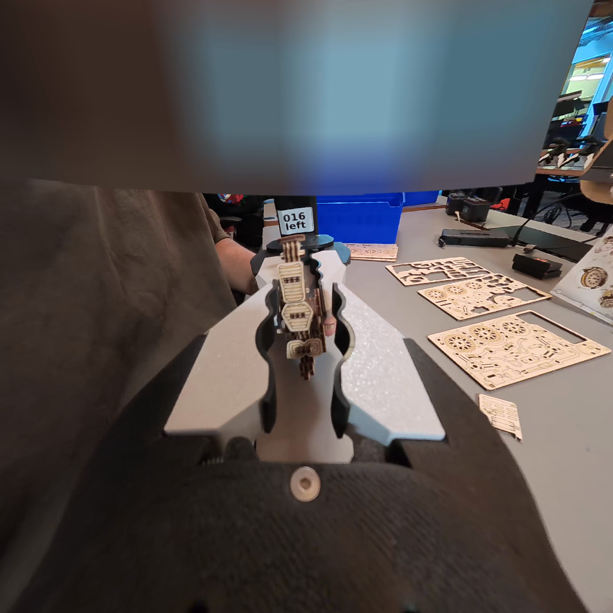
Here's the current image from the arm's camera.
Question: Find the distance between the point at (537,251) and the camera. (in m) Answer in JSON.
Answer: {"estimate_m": 0.534}

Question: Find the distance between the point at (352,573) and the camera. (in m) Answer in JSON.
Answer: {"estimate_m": 0.040}

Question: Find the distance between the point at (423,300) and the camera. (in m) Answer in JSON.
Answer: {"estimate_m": 0.400}

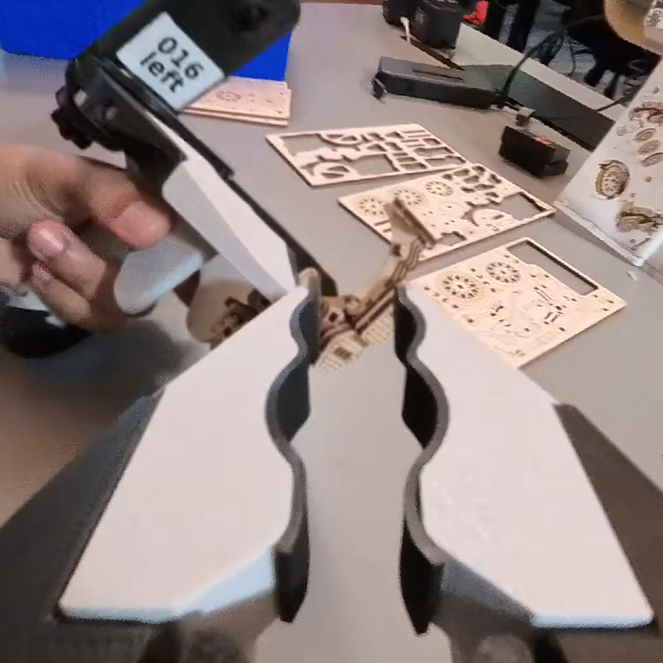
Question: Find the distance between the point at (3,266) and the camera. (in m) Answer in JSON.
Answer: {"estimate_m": 0.260}

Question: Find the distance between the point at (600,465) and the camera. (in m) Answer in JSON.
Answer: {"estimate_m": 0.080}

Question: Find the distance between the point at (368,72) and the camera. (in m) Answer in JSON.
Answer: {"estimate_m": 0.676}

